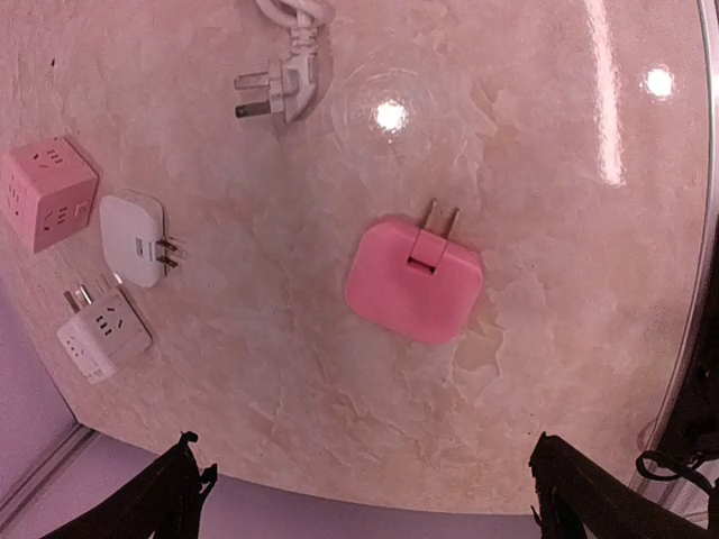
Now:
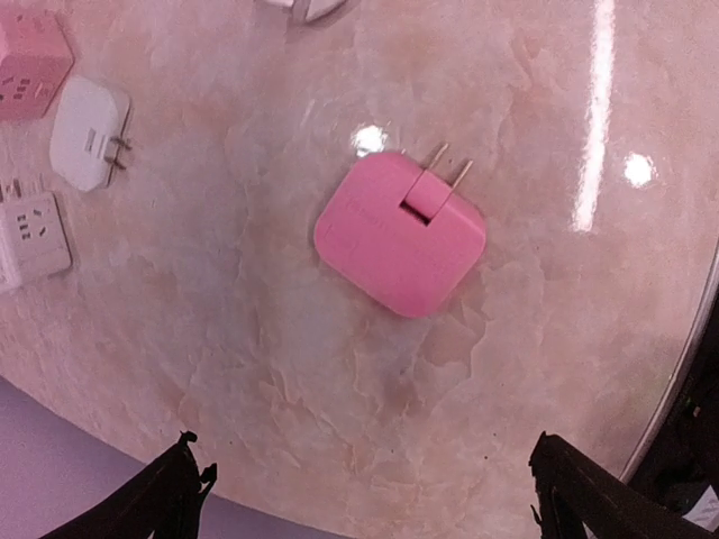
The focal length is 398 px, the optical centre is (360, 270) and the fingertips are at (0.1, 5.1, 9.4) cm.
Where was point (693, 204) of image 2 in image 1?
[672, 195]
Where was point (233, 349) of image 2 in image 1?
[305, 384]
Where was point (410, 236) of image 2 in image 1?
[421, 285]
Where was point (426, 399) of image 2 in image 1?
[468, 396]
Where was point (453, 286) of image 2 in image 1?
[466, 314]
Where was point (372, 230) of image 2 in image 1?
[390, 286]
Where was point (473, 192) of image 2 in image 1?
[467, 233]
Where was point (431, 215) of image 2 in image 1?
[435, 263]
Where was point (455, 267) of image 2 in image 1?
[463, 301]
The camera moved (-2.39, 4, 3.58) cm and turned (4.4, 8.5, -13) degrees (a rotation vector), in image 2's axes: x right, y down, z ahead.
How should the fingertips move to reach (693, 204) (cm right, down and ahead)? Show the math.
Same point in image 1: (672, 195)
Lens distortion: too large to triangulate
Estimated depth ≈ 14.2 cm
Right of the camera ≈ 16.0 cm
Down from the camera ≈ -3.1 cm
Offset = (right, down, depth) − fingertips = (16.0, -3.1, 14.2) − (0.1, 5.1, 9.4) = (15.9, -8.2, 4.8) cm
Would the fingertips close on that exact spot? no
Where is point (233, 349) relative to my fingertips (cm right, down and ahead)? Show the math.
Same point in image 1: (305, 384)
Lens distortion: small
Corrected for the turn = (305, 384) rotated by (-4.4, -8.5, 13) degrees = (212, 399)
Disparity in y = 399 − 349 = 50 px
Pixels from centre = 399 − 270 = 129 px
Depth = (focal length × move down − pixels from centre × move ahead) ÷ disparity = (398 × 4 − 129 × 3.58) ÷ 50 = (1592 − 461.82) ÷ 50 = 1130.18 ÷ 50 = 22.6 cm
Right of the camera ≈ -7.6 cm
Down from the camera ≈ 4.7 cm
Offset = (right, down, depth) − fingertips = (-7.6, 4.7, 22.6) − (0.1, 5.1, 9.4) = (-7.7, -0.4, 13.2) cm
Would the fingertips close on that exact spot? no
